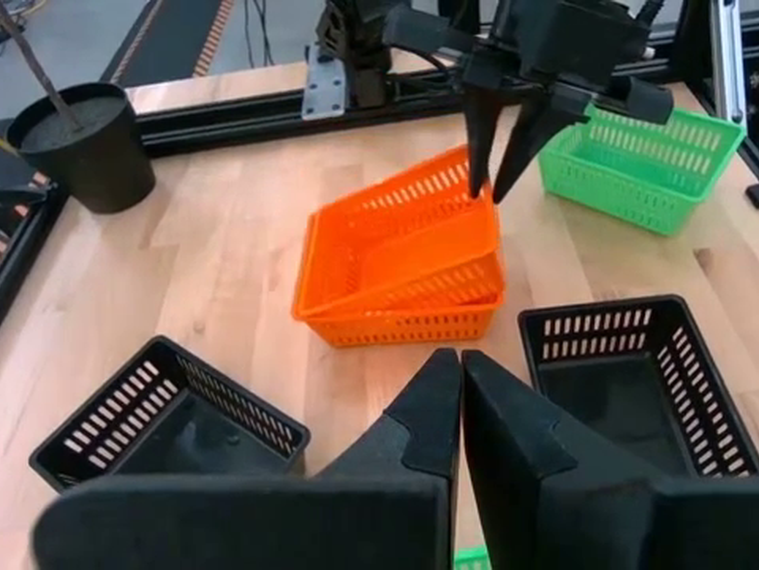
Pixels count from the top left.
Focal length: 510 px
Q1. fingertips to the orange basket near (402, 239), forward component along the tool axis only?
(A) 35.6 cm
(B) 22.5 cm
A1. A

Q2. how far sideways is the orange basket near (402, 239) from the tool tip
(A) 2.1 cm to the left
(B) 2.1 cm to the right
A2. A

Q3. How far does the hand have to reach forward to get level with the black basket near (620, 363)?
(A) 10.5 cm
(B) 15.8 cm
(C) 23.8 cm
(D) 6.9 cm
A3. C

Q4. Does reaching the black basket near (620, 363) mean moving the hand left or right?
(A) right
(B) left
A4. A

